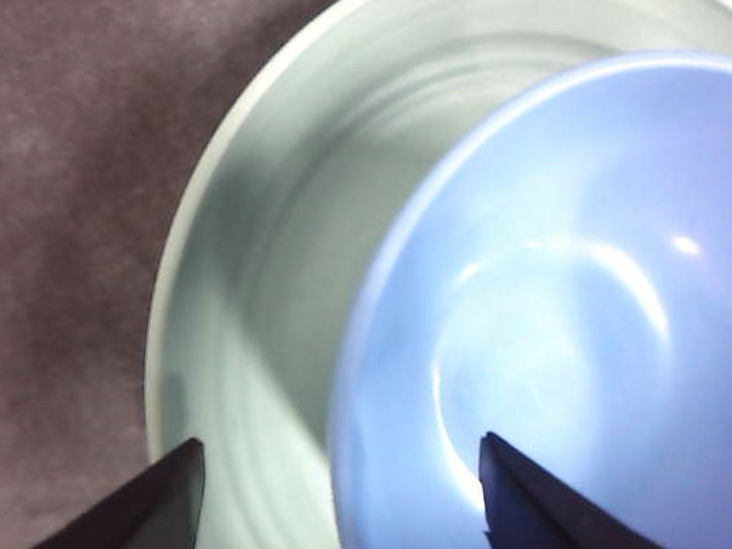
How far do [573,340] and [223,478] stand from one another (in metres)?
0.093

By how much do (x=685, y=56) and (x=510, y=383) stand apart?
0.082 meters

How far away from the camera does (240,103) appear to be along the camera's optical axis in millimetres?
130

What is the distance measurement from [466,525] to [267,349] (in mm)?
62

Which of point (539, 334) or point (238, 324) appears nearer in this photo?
point (238, 324)

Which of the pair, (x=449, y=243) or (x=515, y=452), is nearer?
(x=515, y=452)

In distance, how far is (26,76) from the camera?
143mm

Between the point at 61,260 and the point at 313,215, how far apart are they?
0.190ft

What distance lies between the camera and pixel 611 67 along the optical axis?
115 millimetres

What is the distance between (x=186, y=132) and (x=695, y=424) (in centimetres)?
14.5

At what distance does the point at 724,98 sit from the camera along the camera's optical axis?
12.8 cm

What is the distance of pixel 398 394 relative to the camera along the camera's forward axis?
0.147 metres

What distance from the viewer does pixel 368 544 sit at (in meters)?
0.110

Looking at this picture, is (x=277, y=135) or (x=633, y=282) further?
(x=633, y=282)

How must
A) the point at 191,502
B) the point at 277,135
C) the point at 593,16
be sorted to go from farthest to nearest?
1. the point at 593,16
2. the point at 277,135
3. the point at 191,502

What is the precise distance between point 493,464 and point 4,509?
0.353 feet

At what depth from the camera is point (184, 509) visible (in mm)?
105

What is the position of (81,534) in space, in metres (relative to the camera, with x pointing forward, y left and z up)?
(0.084, 0.038, -0.035)

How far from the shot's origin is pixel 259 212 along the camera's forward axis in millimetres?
143

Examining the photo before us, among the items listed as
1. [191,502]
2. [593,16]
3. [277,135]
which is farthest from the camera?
[593,16]

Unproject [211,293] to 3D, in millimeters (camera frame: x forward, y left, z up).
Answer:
(136, 33, -4)

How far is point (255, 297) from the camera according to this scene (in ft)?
0.476

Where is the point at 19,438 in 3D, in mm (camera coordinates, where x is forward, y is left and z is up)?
(140, 77, -36)
